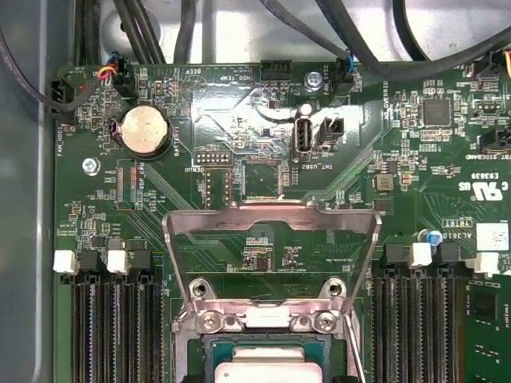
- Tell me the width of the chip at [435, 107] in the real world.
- 1.1 cm
